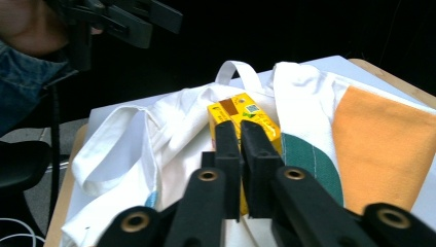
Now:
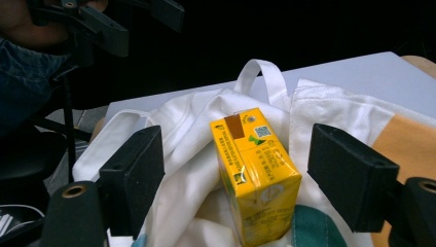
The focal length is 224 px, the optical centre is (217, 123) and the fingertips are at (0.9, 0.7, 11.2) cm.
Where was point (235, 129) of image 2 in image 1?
[230, 108]
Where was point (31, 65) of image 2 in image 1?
[31, 71]
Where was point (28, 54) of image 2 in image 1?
[30, 60]
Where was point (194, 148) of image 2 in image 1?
[190, 134]
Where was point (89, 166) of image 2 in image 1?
[90, 159]
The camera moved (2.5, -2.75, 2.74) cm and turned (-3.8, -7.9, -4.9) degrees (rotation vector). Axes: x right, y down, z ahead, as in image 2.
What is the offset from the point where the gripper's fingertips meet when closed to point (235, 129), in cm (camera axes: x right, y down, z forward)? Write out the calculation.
In image 1: (230, 108)
Lens distortion: small
With the camera's turn undone = (230, 108) rotated by (3.8, 7.9, 4.9) degrees = (264, 95)
Parallax in y = 95 - 129 = -34 px
Pixels from centre = 95 - 123 = -28 px
Depth = (focal length * move down - pixels from centre * move ahead) / parallax = (224 * (-2.75) - (-28) * 2.74) / (-34) = (-616 - (-76.72)) / (-34) = -539.28 / (-34) = 15.9 cm
Right of the camera = (x - centre x) * depth / focal length = (235 - 217) * 15.9 / 224 = 1.3 cm
Down from the camera = (y - centre y) * depth / focal length = (129 - 123) * 15.9 / 224 = 0.4 cm
Offset = (right, down, depth) - fingertips = (1.3, 0.4, 15.9) - (0.9, 0.7, 11.2) = (0.4, -0.3, 4.7) cm
Between the fingers? no
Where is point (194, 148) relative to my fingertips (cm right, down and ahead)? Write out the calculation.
In image 1: (190, 134)
Lens distortion: small
With the camera's turn undone = (190, 134) rotated by (3.8, 7.9, 4.9) degrees = (221, 118)
Parallax in y = 118 - 148 = -30 px
Pixels from centre = 118 - 123 = -5 px
Depth = (focal length * move down - pixels from centre * move ahead) / parallax = (224 * (-2.75) - (-5) * 2.74) / (-30) = (-616 - (-13.7)) / (-30) = -602.3 / (-30) = 20.1 cm
Right of the camera = (x - centre x) * depth / focal length = (194 - 217) * 20.1 / 224 = -2.1 cm
Down from the camera = (y - centre y) * depth / focal length = (148 - 123) * 20.1 / 224 = 2.2 cm
Offset = (right, down, depth) - fingertips = (-2.1, 2.2, 20.1) - (0.9, 0.7, 11.2) = (-3.0, 1.5, 8.9) cm
Between the fingers? no
